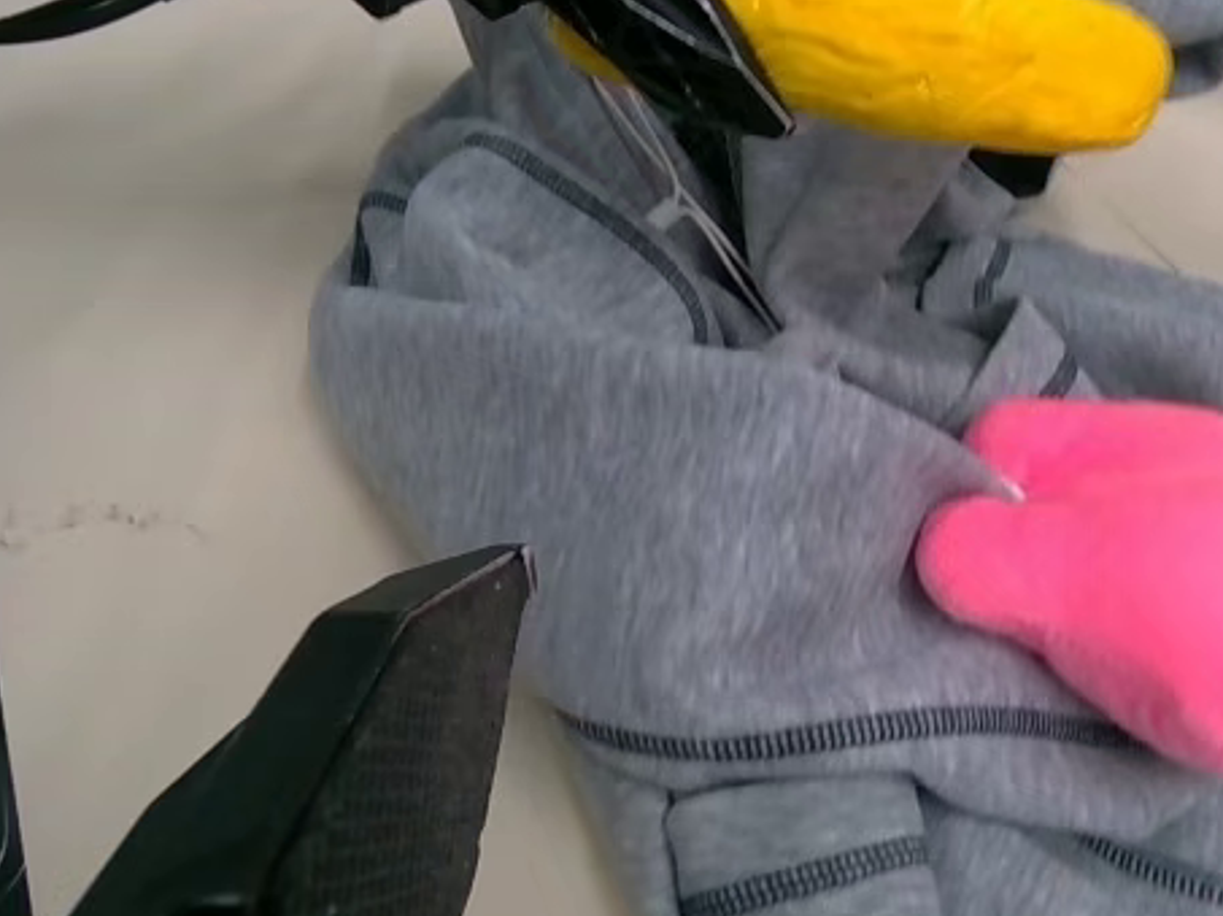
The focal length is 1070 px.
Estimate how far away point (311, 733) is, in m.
0.064
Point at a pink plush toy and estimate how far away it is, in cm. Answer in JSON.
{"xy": [1119, 568], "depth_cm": 21.7}
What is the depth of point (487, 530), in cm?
22.9
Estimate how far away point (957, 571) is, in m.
0.226
